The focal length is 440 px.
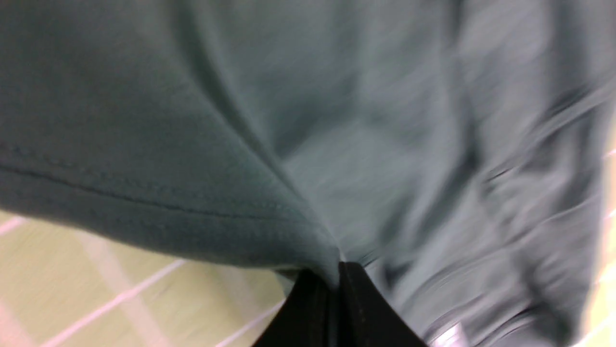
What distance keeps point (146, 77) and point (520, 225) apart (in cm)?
23.0

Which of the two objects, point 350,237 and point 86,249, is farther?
point 350,237

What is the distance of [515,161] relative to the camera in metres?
0.254

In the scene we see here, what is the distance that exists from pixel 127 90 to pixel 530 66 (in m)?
0.199

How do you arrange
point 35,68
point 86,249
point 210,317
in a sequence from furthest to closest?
point 210,317 → point 86,249 → point 35,68

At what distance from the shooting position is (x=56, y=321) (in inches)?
6.83

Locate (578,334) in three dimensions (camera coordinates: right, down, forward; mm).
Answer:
(195, 114, 327)

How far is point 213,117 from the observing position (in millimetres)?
175

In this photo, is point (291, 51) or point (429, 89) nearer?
point (291, 51)

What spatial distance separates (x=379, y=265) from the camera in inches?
9.25

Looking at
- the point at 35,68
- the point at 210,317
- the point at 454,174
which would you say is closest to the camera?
the point at 35,68

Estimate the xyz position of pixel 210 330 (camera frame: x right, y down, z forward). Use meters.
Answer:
(-0.050, 0.069, 0.204)

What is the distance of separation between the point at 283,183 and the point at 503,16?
13.7 centimetres

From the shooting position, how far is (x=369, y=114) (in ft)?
0.672

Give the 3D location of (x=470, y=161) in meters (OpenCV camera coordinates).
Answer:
(0.084, -0.011, 0.240)

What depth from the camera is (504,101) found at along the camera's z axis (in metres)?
0.235

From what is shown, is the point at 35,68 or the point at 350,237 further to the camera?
the point at 350,237

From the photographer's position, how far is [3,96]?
0.140 m

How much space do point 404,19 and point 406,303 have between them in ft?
0.504

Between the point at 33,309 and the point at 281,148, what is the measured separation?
0.381ft

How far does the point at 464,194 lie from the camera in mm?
245

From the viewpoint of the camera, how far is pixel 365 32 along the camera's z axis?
0.191 m

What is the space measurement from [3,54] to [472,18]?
0.192 m
